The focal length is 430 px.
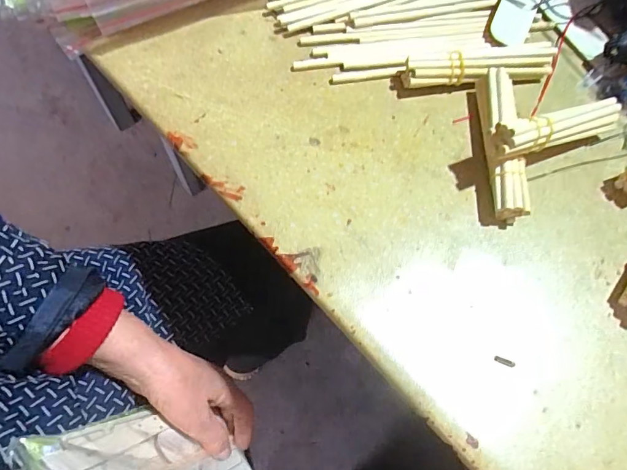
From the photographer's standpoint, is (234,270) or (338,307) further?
(234,270)

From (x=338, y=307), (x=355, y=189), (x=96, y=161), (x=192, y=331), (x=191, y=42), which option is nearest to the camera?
(x=338, y=307)

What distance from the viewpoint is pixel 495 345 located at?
227 mm

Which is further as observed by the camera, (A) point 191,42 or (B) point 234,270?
(B) point 234,270

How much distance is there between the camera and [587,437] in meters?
0.211

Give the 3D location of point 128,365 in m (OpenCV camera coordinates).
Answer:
(-0.140, 0.099, 0.326)

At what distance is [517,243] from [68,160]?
1.095 meters

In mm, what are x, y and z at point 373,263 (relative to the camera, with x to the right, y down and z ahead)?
(34, 16, 243)

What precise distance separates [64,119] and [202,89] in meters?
0.998

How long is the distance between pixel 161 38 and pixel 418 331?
257 mm

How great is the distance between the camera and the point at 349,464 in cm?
83.3

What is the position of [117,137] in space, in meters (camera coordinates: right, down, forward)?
(-0.479, -0.238, 1.056)

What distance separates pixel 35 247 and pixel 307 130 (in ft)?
0.683

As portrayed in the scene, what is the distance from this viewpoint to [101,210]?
1.043 m

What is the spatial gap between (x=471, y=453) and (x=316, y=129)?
0.660 ft

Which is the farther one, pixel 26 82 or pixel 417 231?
pixel 26 82

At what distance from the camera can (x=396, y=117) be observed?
11.21 inches

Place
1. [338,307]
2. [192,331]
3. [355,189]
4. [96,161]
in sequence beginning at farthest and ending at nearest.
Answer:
[96,161] → [192,331] → [355,189] → [338,307]

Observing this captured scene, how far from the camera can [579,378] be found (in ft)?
0.729

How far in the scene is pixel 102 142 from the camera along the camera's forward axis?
105.8 centimetres

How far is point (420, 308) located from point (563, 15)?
26.8 cm

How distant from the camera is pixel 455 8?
1.049 feet

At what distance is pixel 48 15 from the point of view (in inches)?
11.10
